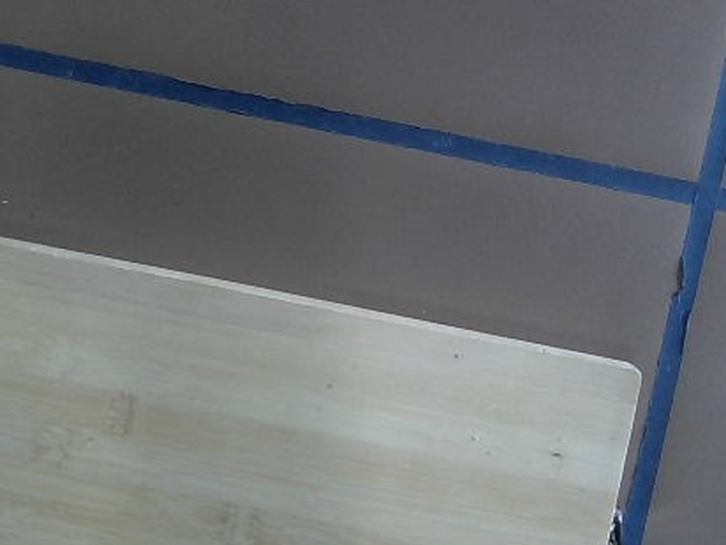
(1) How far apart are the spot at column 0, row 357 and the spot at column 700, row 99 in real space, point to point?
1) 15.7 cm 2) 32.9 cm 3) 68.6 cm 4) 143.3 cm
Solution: 2
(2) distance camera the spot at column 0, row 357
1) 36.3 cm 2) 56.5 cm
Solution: 1
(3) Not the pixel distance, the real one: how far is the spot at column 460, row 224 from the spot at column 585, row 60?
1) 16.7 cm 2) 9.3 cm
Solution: 2
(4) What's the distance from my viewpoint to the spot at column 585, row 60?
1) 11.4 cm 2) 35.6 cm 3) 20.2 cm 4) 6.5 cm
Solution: 2
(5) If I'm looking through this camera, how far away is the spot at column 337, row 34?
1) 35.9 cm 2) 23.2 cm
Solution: 1
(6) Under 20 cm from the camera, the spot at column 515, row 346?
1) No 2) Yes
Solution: 1
